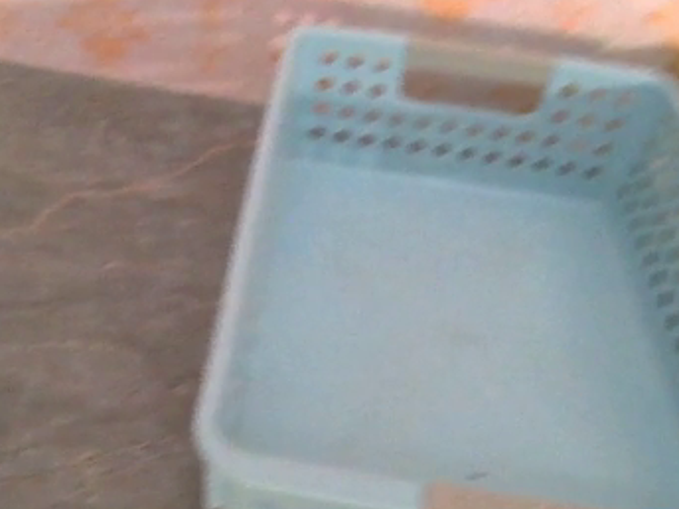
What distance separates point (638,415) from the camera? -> 35.5 cm
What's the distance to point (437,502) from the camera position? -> 21.0 cm
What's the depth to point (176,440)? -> 30.9 cm
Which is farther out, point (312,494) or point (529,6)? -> Point (529,6)
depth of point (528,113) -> 44.8 cm
